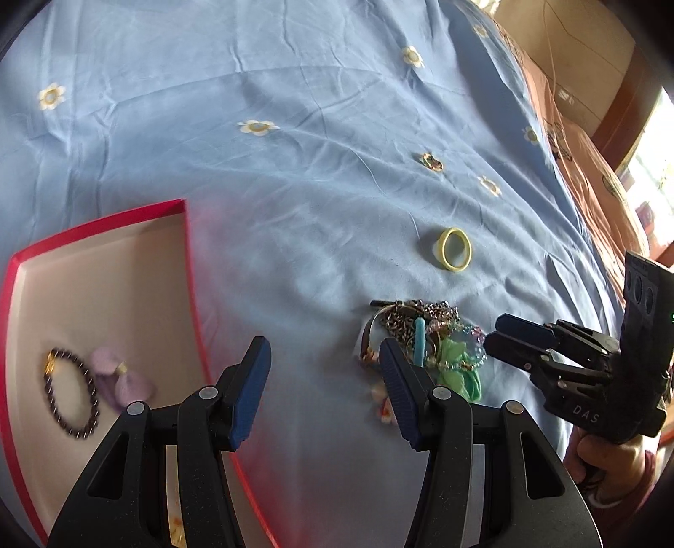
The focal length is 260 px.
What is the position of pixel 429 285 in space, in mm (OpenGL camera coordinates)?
(87, -6, -205)

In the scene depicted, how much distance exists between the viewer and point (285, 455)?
124mm

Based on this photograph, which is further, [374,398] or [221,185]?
[221,185]

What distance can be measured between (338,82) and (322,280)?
0.317m

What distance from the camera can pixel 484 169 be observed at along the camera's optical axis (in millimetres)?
352

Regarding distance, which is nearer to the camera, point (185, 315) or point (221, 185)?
point (185, 315)

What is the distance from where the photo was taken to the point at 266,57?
0.875 ft

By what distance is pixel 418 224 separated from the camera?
0.220 m

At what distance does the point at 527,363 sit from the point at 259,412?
6.79 inches

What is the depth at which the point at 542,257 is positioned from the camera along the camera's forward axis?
0.827 feet

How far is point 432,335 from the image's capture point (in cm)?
17.3

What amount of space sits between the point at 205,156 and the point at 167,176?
0.046 meters

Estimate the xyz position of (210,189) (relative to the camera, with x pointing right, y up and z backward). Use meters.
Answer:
(-0.100, 0.077, -0.203)

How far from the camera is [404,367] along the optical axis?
0.090m

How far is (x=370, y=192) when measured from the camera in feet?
0.767

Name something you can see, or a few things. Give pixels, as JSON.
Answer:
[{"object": "purple tie", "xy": [120, 382]}, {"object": "dark bead bracelet", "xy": [72, 396]}, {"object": "red box", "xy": [188, 295]}]

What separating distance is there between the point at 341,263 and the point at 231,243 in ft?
0.286

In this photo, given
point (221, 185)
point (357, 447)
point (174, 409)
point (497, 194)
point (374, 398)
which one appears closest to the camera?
point (174, 409)
